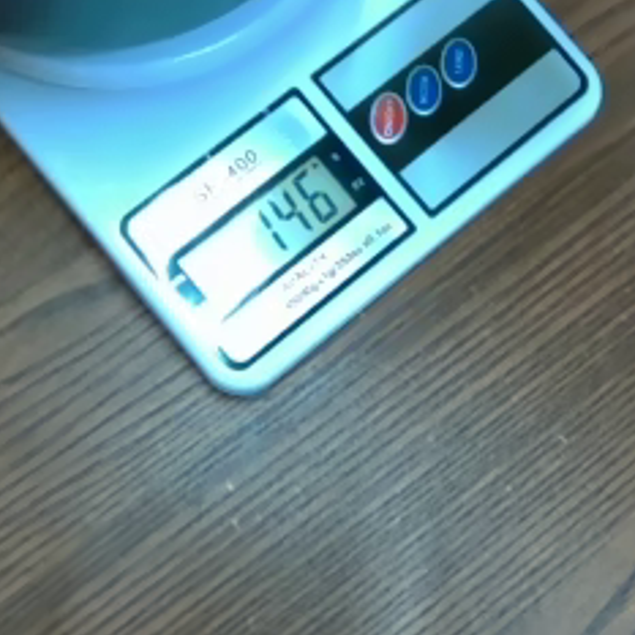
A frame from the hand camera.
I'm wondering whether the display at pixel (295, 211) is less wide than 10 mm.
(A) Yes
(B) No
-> B
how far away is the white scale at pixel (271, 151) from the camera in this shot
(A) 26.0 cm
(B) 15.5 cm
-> A
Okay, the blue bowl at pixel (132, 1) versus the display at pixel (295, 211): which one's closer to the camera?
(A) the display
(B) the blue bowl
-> B
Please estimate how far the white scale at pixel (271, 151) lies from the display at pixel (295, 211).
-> 1.9 cm
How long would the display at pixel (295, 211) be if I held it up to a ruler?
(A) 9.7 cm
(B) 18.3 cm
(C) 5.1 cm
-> C
